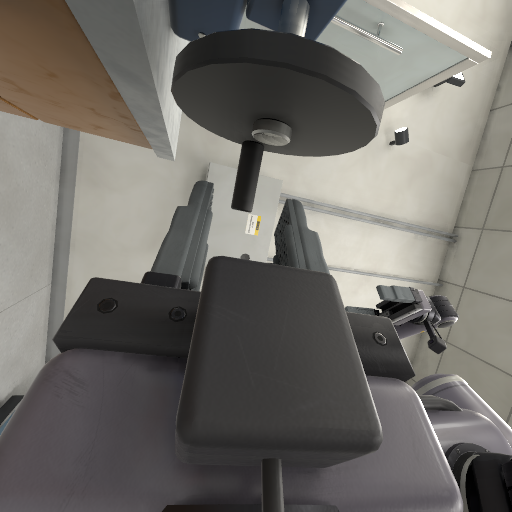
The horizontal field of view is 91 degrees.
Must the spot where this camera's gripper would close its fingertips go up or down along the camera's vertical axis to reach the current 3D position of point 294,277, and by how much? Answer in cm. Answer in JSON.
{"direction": "down", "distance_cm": 3.4}

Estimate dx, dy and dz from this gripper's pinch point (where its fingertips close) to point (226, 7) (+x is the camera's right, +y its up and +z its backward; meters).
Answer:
(-0.013, 0.127, -0.001)

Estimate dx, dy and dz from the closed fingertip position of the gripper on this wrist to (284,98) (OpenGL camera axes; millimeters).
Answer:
(19, 45, 39)

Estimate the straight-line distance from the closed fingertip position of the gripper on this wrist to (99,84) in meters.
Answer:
0.180

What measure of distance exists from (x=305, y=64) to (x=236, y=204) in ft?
0.368

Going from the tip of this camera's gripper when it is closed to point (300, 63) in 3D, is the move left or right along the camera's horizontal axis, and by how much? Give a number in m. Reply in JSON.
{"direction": "right", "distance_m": 0.023}

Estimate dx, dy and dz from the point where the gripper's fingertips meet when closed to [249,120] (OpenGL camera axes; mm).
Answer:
(2, 53, 4)

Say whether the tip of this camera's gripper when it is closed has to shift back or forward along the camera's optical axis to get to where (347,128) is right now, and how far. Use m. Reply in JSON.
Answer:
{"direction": "back", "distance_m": 0.020}

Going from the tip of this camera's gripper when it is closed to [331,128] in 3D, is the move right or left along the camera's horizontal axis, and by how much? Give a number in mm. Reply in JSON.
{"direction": "right", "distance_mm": 48}

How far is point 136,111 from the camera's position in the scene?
22.9 cm

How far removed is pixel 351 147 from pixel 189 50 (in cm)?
10.8

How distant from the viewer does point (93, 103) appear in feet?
0.857

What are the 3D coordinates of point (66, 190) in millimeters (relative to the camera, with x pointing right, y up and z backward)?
(-1368, 473, -1799)

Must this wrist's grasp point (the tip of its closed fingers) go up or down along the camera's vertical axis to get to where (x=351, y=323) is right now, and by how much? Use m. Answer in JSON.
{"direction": "down", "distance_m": 0.050}

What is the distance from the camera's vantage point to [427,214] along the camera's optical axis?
271.2cm

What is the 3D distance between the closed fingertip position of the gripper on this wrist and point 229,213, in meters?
1.846

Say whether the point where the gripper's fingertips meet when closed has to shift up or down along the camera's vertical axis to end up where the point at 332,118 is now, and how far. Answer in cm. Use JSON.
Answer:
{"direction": "up", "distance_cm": 4.1}

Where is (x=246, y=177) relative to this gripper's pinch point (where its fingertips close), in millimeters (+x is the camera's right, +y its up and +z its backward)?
(-1, 32, -36)

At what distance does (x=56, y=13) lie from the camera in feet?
0.432

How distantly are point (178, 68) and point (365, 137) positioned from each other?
0.104 meters
